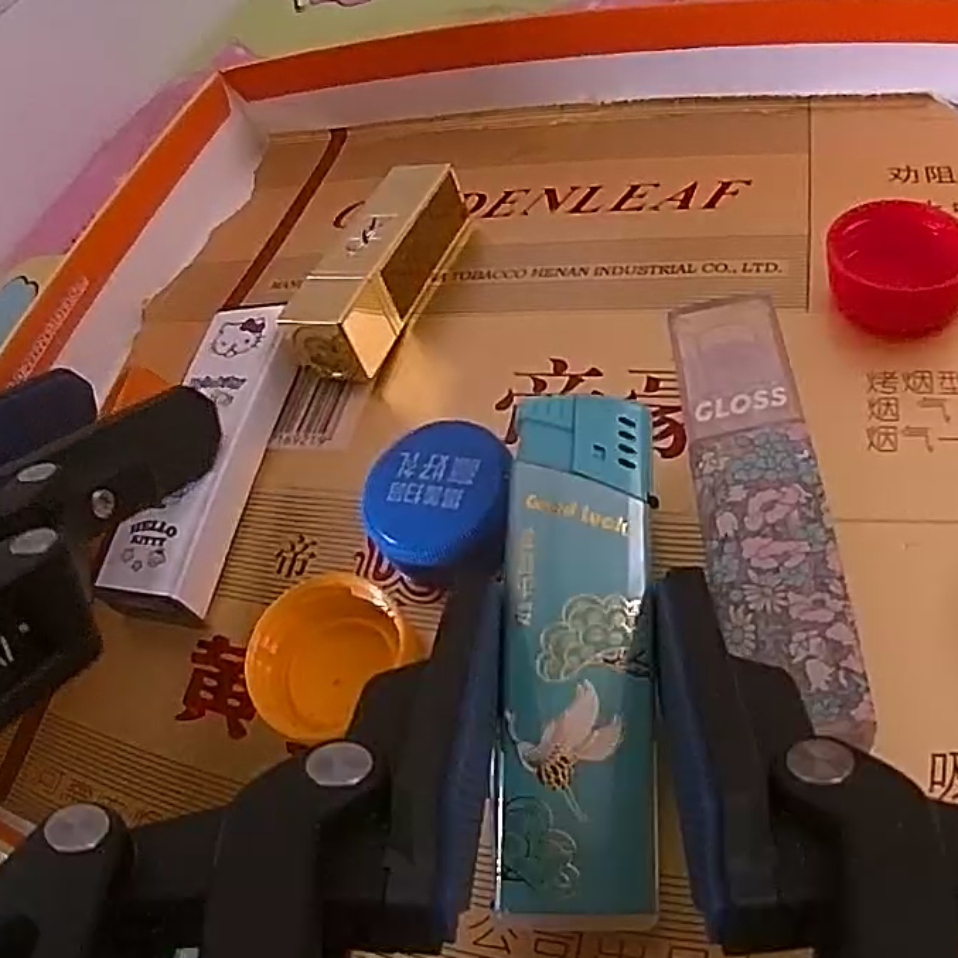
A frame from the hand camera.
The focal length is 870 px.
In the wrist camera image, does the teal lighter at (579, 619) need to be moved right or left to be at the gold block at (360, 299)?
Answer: left
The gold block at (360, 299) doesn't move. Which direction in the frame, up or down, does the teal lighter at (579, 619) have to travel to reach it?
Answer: up
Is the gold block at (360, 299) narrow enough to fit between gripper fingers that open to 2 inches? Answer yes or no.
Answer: yes
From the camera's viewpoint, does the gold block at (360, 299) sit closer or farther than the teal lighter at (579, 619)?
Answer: farther
